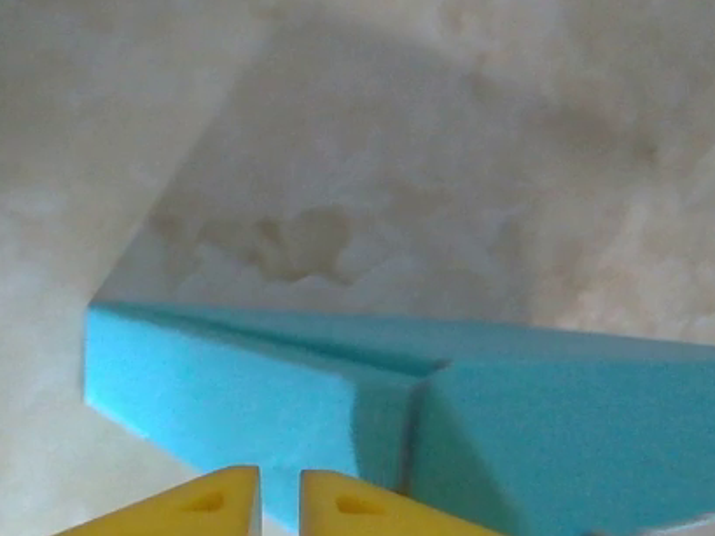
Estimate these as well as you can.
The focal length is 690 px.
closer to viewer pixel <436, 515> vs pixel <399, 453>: pixel <436, 515>
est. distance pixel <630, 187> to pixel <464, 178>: 5 inches
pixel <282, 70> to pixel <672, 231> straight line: 10 inches
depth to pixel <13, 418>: 7 inches
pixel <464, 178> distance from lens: 11 inches
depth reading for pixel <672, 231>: 15 inches
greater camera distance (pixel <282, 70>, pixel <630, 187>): pixel <630, 187>
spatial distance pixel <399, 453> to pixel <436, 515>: 1 inch
